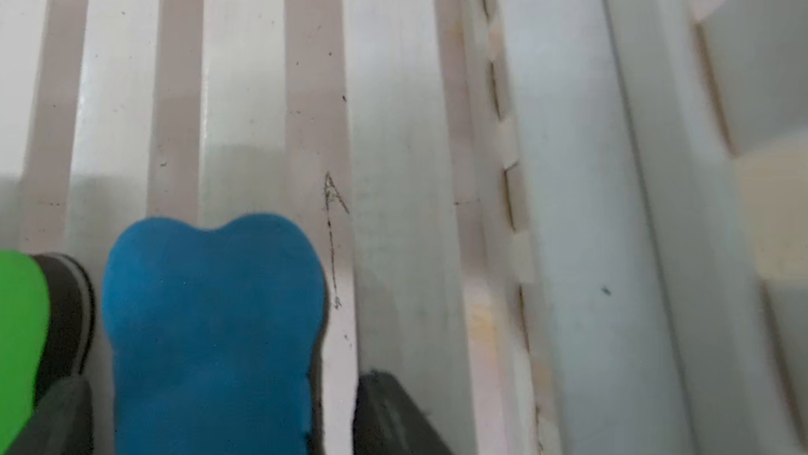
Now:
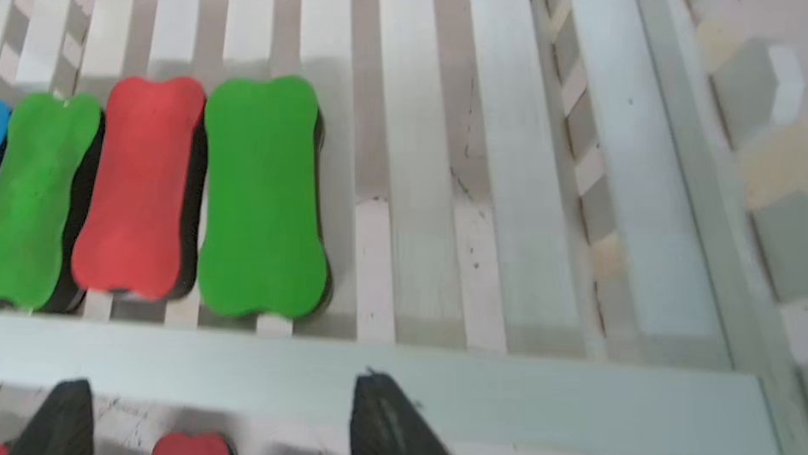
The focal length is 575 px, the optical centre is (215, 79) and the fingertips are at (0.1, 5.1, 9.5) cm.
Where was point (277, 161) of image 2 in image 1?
out of view
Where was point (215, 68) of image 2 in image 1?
out of view
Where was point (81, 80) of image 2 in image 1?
out of view
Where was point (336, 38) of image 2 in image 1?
[128, 141]
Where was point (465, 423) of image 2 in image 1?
out of view
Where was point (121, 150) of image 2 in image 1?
out of view
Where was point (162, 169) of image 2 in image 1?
out of view
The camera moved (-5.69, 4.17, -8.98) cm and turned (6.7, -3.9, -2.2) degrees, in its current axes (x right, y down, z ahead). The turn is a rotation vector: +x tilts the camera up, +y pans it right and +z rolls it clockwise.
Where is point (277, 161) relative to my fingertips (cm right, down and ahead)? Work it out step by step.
Match in image 1: out of view, so can't triangulate
Depth by eye ≈ 18.1 cm
Right of the camera ≈ 2.0 cm
Down from the camera ≈ 2.4 cm
Offset = (right, down, depth) - fingertips = (2.0, 2.4, 18.1) - (0.1, 5.1, 9.5) = (1.9, -2.7, 8.6) cm
Between the fingers? no
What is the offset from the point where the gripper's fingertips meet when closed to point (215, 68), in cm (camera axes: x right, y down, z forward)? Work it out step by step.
Match in image 1: out of view, so can't triangulate
Depth by eye ≈ 23.0 cm
Right of the camera = (x - centre x) * depth / focal length = (215 - 215) * 23.0 / 575 = 0.0 cm
Down from the camera = (y - centre y) * depth / focal length = (68 - 79) * 23.0 / 575 = -0.4 cm
Offset = (right, down, depth) - fingertips = (0.0, -0.4, 23.0) - (0.1, 5.1, 9.5) = (-0.1, -5.5, 13.5) cm
Between the fingers? no
